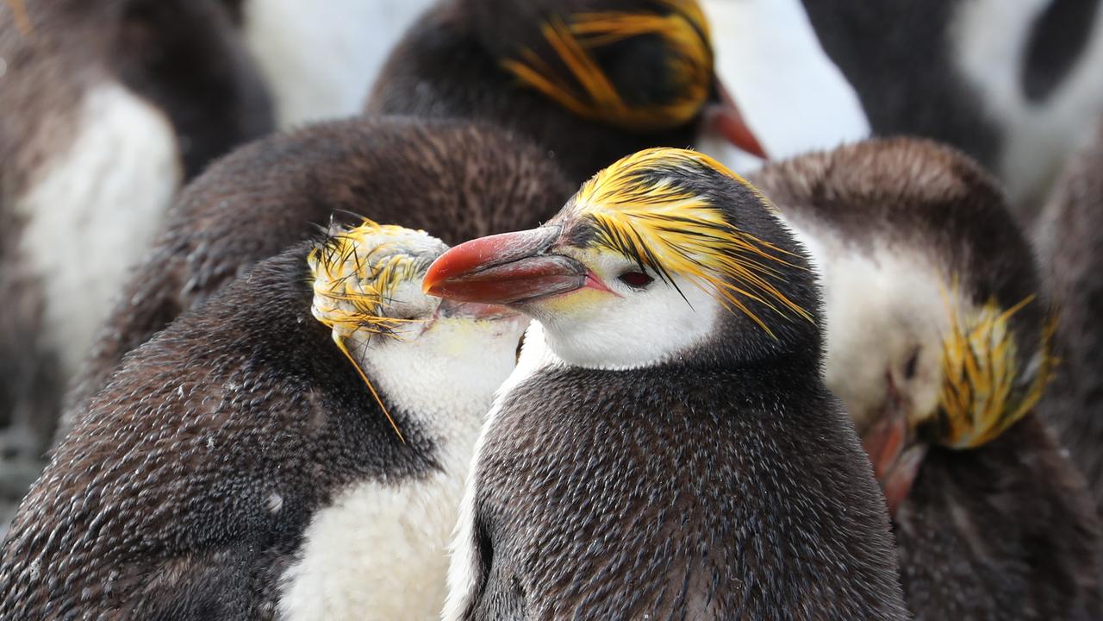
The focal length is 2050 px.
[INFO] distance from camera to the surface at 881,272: 922 millimeters
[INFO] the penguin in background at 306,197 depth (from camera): 878 millimeters
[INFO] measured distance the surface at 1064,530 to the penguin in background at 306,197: 366 millimeters
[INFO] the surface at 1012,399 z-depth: 905 millimeters
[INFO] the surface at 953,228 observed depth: 932 millimeters
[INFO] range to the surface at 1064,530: 911 millimeters
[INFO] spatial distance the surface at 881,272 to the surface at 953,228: 41 millimeters
